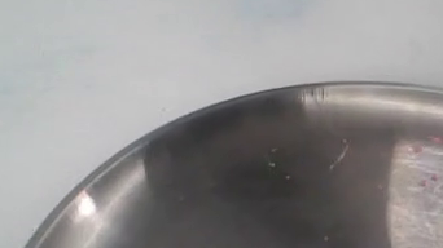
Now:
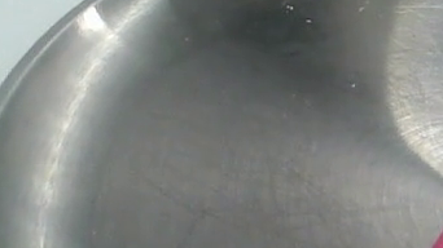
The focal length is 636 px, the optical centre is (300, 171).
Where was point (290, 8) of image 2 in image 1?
[272, 165]
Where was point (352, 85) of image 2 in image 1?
[325, 237]
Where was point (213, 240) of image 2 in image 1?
out of view
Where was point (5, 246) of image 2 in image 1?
out of view
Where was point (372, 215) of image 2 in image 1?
out of view
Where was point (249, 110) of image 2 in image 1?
out of view
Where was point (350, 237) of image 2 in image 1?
out of view
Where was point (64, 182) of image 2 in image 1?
out of view
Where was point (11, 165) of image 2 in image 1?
out of view
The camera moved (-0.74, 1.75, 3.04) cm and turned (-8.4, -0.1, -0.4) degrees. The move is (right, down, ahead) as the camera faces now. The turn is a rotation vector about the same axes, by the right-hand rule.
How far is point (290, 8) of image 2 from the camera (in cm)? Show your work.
Match in image 1: (272, 165)
Lens distortion: small
Without the rotation = (272, 165) rotated by (8.4, 0.1, 0.4) degrees = (273, 71)
Disparity in y = 71 − 8 = 63 px
Pixels from centre = 71 − 171 = -100 px
Depth = (focal length × move down − pixels from centre × move ahead) ÷ disparity = (636 × 1.75 − (-100) × 3.04) ÷ 63 = (1113 − (-304)) ÷ 63 = 1417 ÷ 63 = 22.5 cm
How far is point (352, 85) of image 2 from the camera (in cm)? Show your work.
Match in image 1: (325, 237)
Lens distortion: small
Without the rotation = (325, 237) rotated by (8.4, 0.1, 0.4) degrees = (326, 144)
Disparity in y = 144 − 85 = 59 px
Pixels from centre = 144 − 171 = -27 px
Depth = (focal length × move down − pixels from centre × move ahead) ÷ disparity = (636 × 1.75 − (-27) × 3.04) ÷ 59 = (1113 − (-82.08)) ÷ 59 = 1195.08 ÷ 59 = 20.3 cm
